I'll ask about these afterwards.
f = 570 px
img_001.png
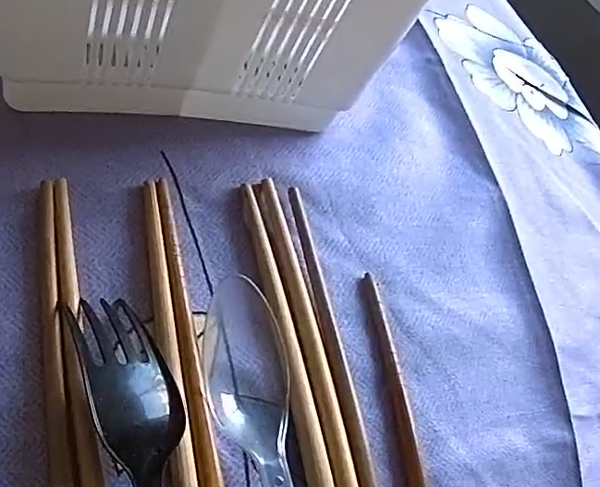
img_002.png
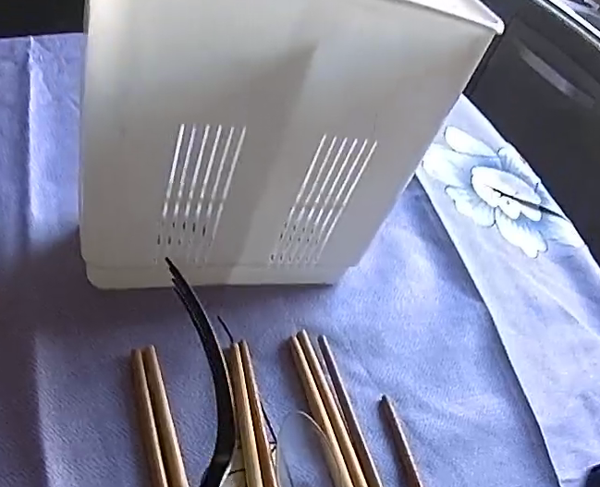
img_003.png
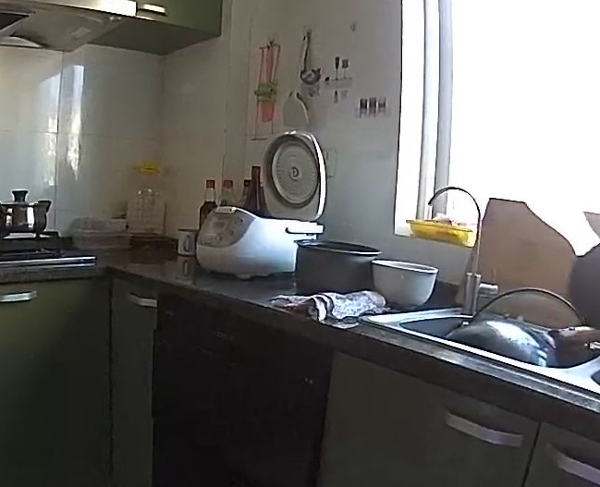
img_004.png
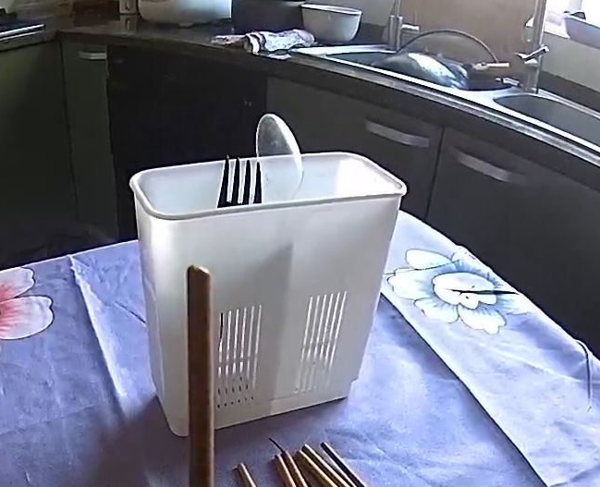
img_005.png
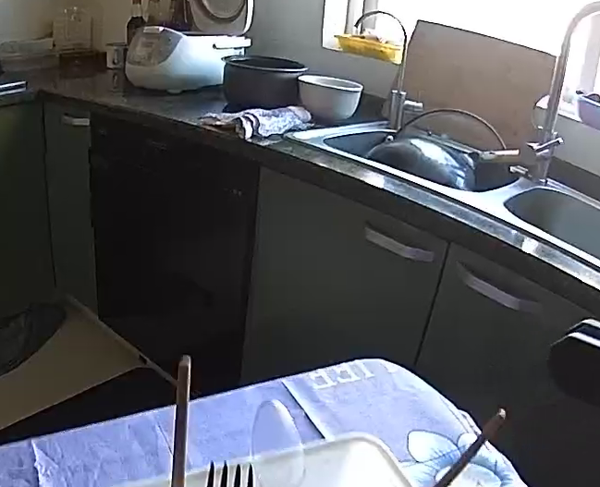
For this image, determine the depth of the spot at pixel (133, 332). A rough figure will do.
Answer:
1589 mm
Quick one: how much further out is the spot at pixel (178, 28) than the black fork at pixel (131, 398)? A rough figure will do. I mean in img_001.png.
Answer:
32 mm
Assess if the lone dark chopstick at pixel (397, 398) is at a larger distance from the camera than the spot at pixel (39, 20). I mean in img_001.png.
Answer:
Yes
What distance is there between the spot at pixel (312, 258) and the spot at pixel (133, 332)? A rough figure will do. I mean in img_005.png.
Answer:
769 mm
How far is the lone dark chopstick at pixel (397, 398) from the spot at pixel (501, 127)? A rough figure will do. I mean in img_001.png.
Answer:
192 mm
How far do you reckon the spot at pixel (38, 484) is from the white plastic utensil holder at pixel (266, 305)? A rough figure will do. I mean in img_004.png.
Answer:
173 mm
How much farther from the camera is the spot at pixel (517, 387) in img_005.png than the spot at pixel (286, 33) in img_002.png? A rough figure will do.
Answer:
645 mm
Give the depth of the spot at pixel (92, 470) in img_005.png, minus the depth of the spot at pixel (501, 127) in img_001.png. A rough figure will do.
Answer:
98 mm
